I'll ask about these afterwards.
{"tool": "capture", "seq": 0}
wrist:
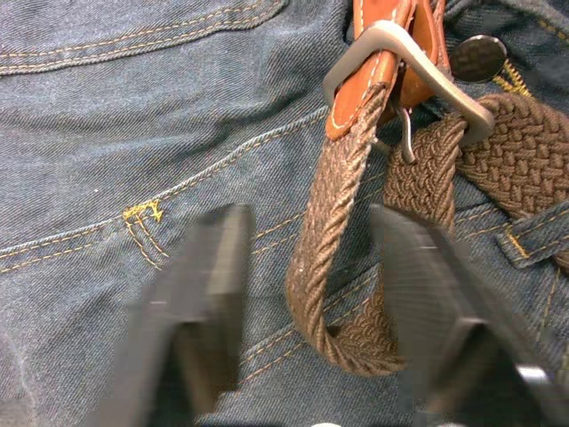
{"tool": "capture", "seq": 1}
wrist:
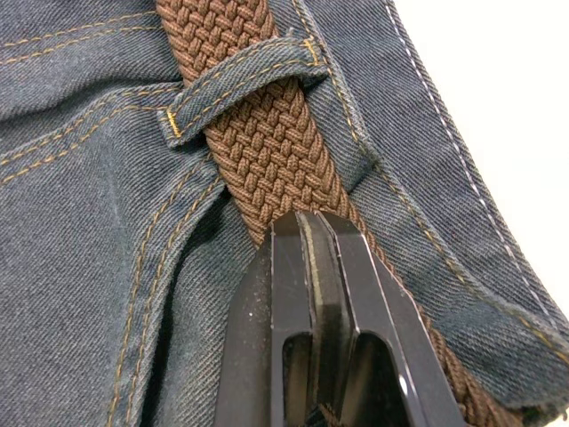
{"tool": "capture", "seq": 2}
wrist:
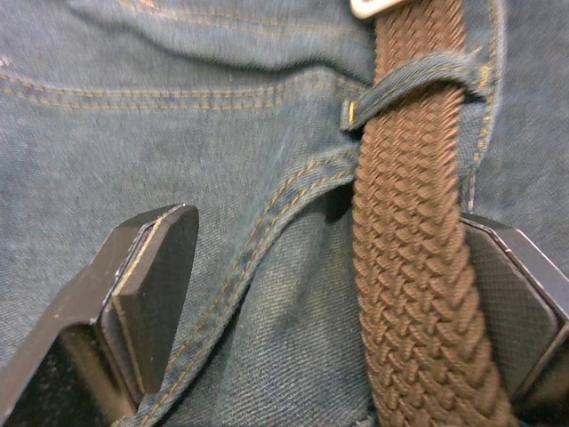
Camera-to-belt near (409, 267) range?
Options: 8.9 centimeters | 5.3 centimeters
8.9 centimeters
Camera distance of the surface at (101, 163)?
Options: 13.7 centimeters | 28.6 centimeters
13.7 centimeters
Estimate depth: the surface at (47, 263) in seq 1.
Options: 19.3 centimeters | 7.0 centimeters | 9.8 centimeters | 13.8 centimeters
9.8 centimeters
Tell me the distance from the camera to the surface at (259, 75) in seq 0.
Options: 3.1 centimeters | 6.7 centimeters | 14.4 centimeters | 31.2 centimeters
14.4 centimeters
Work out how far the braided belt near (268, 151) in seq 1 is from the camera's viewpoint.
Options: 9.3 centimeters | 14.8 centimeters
9.3 centimeters
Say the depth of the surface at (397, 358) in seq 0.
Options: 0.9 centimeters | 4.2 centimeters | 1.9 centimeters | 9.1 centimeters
9.1 centimeters
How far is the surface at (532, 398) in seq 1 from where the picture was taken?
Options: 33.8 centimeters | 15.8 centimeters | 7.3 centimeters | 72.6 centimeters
7.3 centimeters
